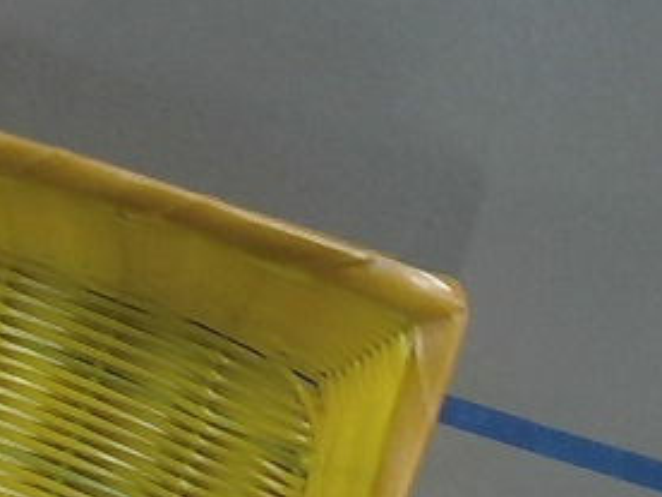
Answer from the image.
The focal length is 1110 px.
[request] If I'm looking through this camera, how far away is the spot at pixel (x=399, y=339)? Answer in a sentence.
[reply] Along the camera's viewing axis, the spot at pixel (x=399, y=339) is 31.2 cm out.
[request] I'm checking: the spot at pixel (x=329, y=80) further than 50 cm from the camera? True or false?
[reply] False.
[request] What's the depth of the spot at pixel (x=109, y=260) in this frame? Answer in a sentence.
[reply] The spot at pixel (x=109, y=260) lies at roughly 35.0 cm from the camera.
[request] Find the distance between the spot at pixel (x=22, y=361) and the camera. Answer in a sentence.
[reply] The scene depth at the spot at pixel (x=22, y=361) is 37.0 cm.
